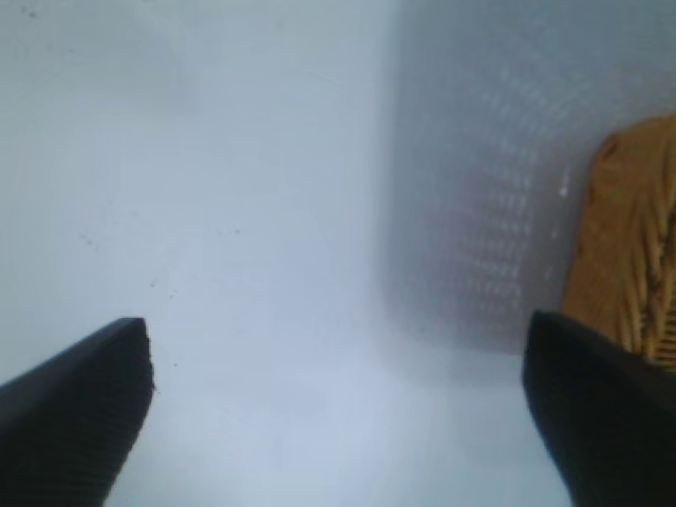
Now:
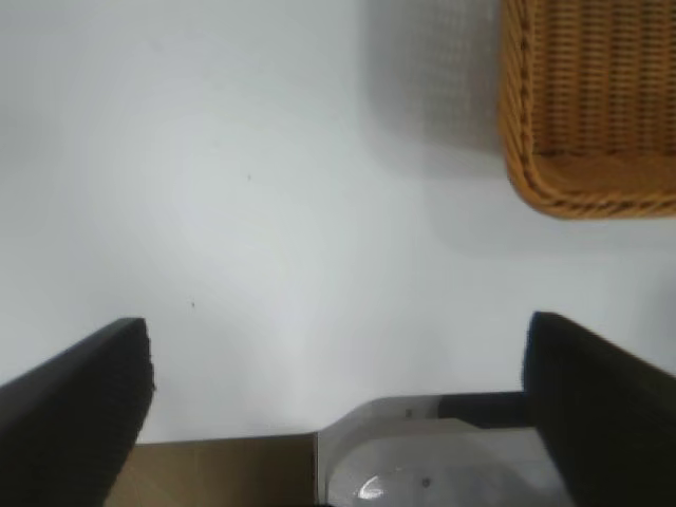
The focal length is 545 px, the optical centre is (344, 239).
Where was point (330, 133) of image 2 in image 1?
[328, 341]
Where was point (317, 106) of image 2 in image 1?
[312, 310]
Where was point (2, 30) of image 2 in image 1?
out of view
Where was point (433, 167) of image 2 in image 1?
[461, 374]
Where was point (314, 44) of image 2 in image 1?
[310, 235]
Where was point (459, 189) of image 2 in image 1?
[492, 396]
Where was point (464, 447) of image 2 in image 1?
out of view
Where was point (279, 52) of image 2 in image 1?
[260, 246]
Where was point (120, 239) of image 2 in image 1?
hidden
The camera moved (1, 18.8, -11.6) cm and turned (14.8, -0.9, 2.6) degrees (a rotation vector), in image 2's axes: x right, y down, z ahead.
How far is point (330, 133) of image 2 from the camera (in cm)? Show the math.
Match in image 1: (328, 341)
Lens distortion: small
Without the rotation = (328, 341) rotated by (-14.8, 0.9, -2.6) degrees = (344, 498)
Parallax in y = 498 − 133 = 365 px
Pixels from centre = 498 − 239 = 259 px
Depth = (focal length × move down − pixels from centre × move ahead) / parallax = (545 × 18.8 − 259 × (-11.6)) / 365 = (10246 − (-3004.4)) / 365 = 13250.4 / 365 = 36.3 cm
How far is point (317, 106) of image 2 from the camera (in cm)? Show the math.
Match in image 1: (312, 310)
Lens distortion: small
Without the rotation = (312, 310) rotated by (-14.8, 0.9, -2.6) degrees = (325, 463)
Parallax in y = 463 − 106 = 357 px
Pixels from centre = 463 − 239 = 224 px
Depth = (focal length × move down − pixels from centre × move ahead) / parallax = (545 × 18.8 − 224 × (-11.6)) / 357 = (10246 − (-2598.4)) / 357 = 12844.4 / 357 = 36.0 cm
